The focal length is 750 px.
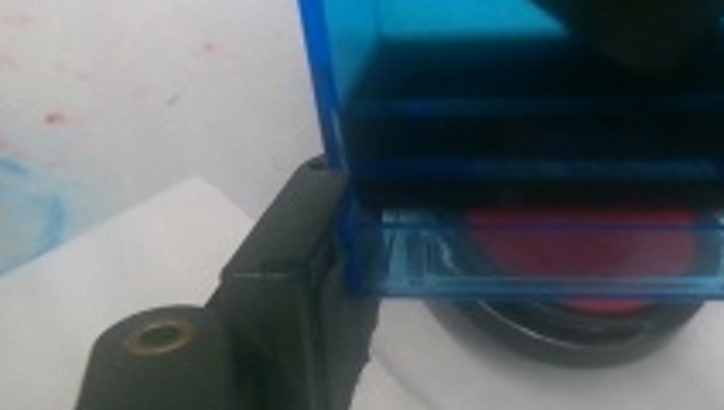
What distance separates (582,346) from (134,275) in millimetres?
94

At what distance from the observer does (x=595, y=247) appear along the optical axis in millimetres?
76

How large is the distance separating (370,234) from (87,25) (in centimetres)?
15.3

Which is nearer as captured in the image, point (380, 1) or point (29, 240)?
point (380, 1)

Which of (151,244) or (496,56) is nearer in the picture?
(496,56)

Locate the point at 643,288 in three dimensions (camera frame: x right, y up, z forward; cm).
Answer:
(3.1, -0.9, 7.7)

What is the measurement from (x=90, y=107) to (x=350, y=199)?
12.9cm

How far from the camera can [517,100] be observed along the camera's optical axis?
7.3cm

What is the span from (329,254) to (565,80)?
3.0cm

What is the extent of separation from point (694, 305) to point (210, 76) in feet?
0.432

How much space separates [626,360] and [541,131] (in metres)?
0.099

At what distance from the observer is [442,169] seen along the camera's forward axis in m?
0.077

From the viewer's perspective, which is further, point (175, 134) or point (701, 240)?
point (175, 134)

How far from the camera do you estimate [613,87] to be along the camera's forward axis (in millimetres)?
68

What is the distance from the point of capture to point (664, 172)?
0.069 m

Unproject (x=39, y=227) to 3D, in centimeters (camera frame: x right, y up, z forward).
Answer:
(-6.6, -0.4, 17.2)

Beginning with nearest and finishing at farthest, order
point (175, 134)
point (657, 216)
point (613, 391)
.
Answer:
point (657, 216), point (613, 391), point (175, 134)

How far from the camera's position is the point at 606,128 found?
70 millimetres

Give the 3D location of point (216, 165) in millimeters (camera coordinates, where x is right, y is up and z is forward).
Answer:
(-33, 9, 183)

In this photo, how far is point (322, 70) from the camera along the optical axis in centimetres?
7.7

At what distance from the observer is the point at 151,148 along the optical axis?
0.186 meters

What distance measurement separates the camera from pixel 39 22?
0.208 m

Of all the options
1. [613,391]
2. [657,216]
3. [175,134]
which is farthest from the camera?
[175,134]
